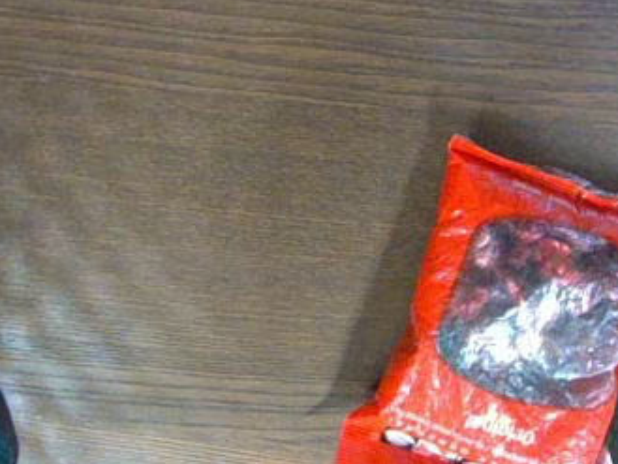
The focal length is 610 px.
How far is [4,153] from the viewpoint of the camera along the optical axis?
11.63 inches

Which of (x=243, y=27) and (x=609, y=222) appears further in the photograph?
(x=243, y=27)

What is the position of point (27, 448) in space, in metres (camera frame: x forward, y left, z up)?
(0.333, 0.151, -0.116)

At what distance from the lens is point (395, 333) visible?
29.3 centimetres

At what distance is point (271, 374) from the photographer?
0.306 m

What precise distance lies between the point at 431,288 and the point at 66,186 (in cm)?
17.9

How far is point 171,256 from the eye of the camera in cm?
29.8

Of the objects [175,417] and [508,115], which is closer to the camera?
[508,115]

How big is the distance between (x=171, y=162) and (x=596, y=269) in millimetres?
191

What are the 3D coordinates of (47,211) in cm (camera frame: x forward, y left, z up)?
(30.0, 12.8, 1.0)

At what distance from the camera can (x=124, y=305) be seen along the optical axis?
0.306 metres

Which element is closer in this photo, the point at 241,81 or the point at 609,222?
the point at 609,222

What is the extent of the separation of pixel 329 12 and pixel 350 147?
0.197 feet

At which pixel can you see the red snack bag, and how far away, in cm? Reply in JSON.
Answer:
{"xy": [540, 316], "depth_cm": 24.8}

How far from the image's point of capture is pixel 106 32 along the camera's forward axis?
27.6cm

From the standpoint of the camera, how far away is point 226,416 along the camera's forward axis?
0.314 m

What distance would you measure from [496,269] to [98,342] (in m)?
0.198

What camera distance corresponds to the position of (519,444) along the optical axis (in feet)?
0.866
